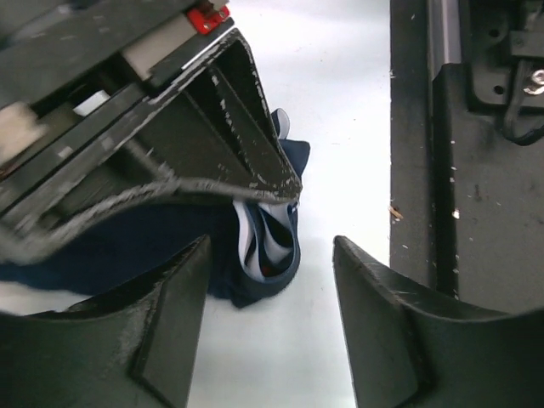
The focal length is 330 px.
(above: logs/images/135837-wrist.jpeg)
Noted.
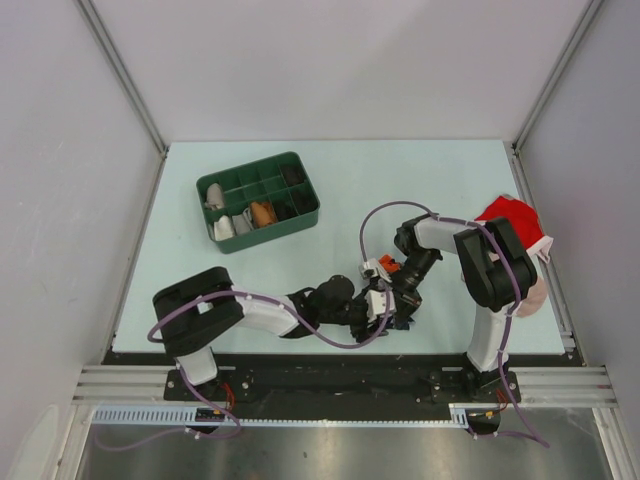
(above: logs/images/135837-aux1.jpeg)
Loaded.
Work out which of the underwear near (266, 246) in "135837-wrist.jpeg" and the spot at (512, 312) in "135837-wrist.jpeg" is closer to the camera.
the underwear near (266, 246) in "135837-wrist.jpeg"
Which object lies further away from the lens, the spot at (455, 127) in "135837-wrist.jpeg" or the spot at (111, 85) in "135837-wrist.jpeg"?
the spot at (455, 127) in "135837-wrist.jpeg"
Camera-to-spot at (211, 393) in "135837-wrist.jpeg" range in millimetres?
170 millimetres
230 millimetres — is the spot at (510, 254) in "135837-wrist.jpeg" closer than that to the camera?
yes
